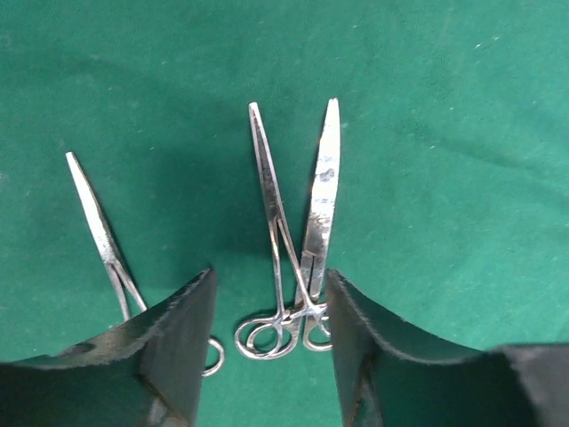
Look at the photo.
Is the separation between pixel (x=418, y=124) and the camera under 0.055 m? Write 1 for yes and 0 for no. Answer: 0
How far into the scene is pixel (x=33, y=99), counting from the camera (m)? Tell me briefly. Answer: It's about 0.100 m away.
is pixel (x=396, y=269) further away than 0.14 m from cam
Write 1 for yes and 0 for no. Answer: 1
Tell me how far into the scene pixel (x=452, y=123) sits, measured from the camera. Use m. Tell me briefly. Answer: Its depth is about 0.137 m.
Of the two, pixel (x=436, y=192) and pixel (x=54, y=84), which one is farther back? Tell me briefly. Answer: Pixel (x=436, y=192) is further.
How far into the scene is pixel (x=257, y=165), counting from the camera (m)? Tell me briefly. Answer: Estimated at 0.127 m.
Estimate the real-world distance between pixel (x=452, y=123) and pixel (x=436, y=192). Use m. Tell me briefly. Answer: My estimate is 0.031 m.
